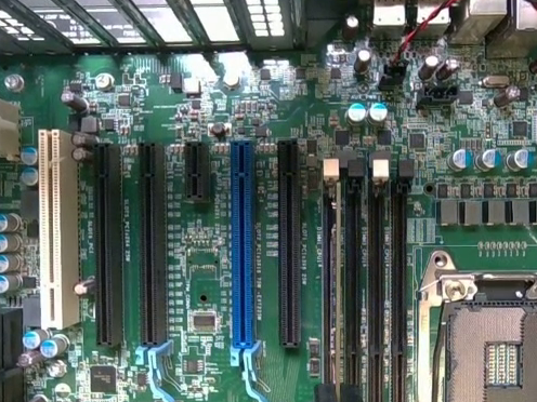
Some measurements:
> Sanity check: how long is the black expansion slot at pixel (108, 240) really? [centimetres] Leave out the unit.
8.9
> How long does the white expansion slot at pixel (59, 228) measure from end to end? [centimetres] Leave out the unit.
8.5
